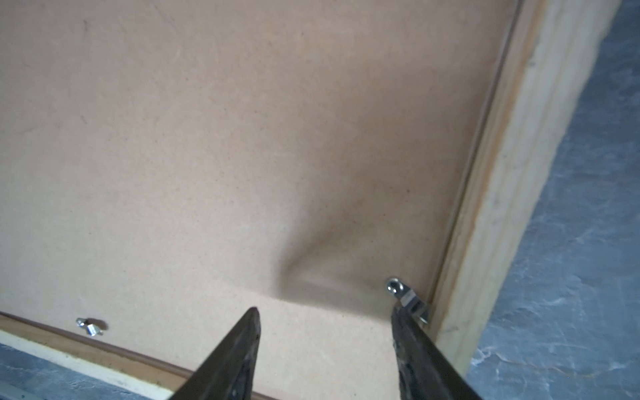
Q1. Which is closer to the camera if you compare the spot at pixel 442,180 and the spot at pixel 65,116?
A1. Of the two, the spot at pixel 442,180 and the spot at pixel 65,116, the one nearest the camera is the spot at pixel 442,180.

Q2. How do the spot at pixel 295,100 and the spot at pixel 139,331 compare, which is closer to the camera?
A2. Checking the spot at pixel 295,100 against the spot at pixel 139,331, the one with less depth is the spot at pixel 295,100.

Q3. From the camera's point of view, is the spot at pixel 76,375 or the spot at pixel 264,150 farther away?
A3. From the camera's viewpoint, the farther of the spot at pixel 264,150 and the spot at pixel 76,375 is the spot at pixel 76,375.

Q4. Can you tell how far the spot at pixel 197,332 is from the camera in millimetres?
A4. The photo places the spot at pixel 197,332 at a depth of 131 millimetres.

